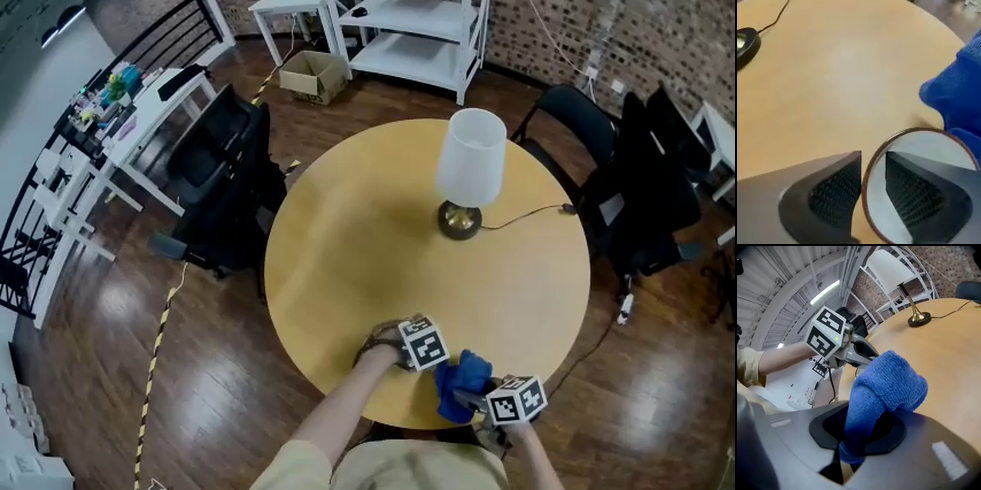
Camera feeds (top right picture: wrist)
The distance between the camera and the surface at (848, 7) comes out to 0.29m.
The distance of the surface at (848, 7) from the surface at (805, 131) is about 0.32m.
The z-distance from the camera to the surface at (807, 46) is 0.24m.
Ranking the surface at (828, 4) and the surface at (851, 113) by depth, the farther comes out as the surface at (828, 4).
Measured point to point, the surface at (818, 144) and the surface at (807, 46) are 0.19m apart.
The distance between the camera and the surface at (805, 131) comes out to 0.19m.
